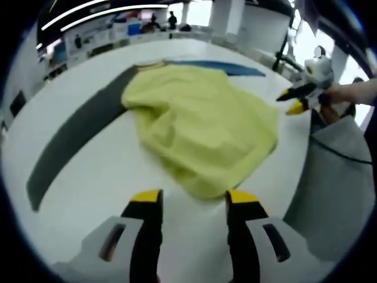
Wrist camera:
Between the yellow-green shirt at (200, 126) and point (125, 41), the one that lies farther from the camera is point (125, 41).
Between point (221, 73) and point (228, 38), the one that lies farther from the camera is point (228, 38).
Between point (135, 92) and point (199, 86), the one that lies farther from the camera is point (199, 86).
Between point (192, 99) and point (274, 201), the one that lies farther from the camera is point (192, 99).
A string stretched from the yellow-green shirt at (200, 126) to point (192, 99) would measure 0.08 m.
